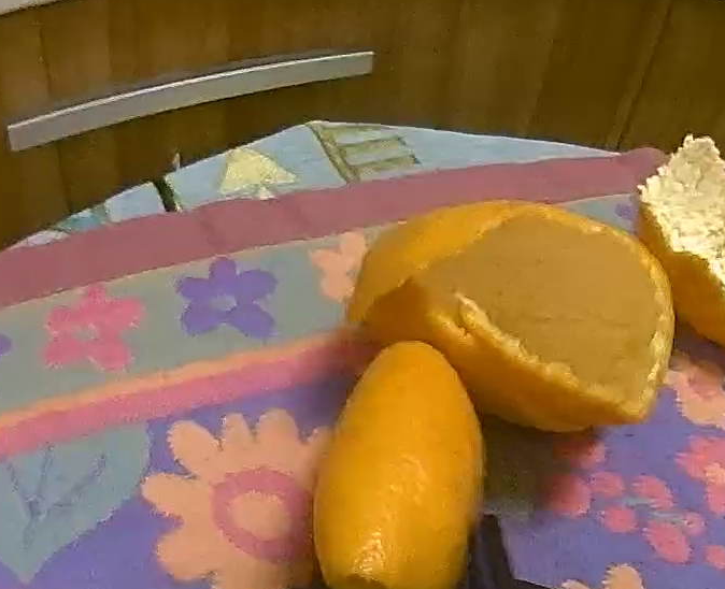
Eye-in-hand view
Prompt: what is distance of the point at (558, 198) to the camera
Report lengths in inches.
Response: about 9.0 inches

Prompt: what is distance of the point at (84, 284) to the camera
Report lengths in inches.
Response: about 7.0 inches

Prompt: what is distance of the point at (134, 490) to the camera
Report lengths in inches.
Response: about 5.2 inches

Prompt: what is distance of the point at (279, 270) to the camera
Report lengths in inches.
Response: about 7.4 inches

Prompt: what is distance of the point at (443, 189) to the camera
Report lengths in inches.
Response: about 8.9 inches

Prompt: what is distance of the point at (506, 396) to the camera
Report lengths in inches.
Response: about 5.2 inches

